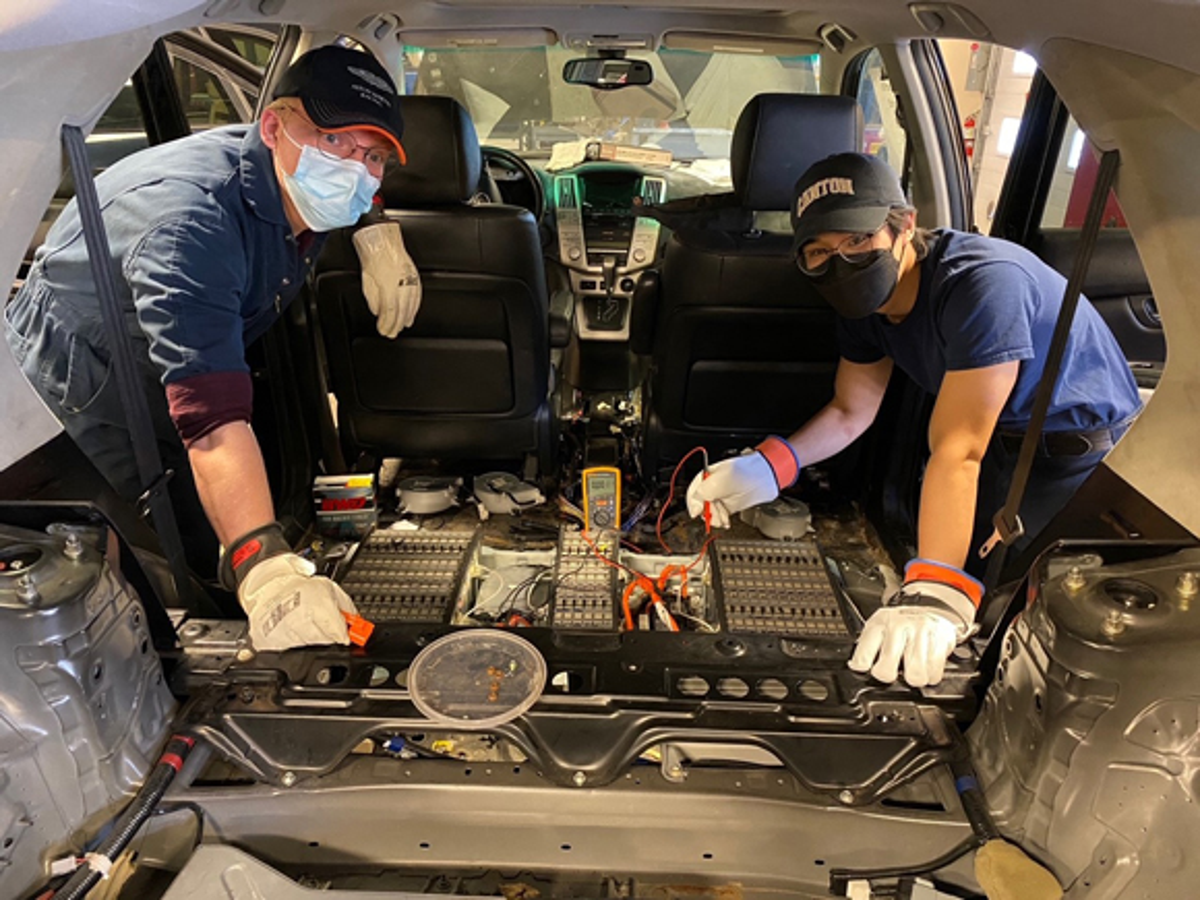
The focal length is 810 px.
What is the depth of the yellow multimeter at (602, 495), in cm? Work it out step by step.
Edges: (597, 466), (597, 532)
Actual size ≈ 21.1 cm
Apparent size = 532 - 466 = 66 px
Depth = focal length × actual size / apparent size = 810 × 21.1 / 66 = 259.0 cm
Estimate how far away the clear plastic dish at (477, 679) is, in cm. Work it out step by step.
Edges: (406, 679), (546, 679)
Actual size ≈ 24.8 cm
Apparent size = 546 - 406 = 140 px
Depth = focal length × actual size / apparent size = 810 × 24.8 / 140 = 143.5 cm
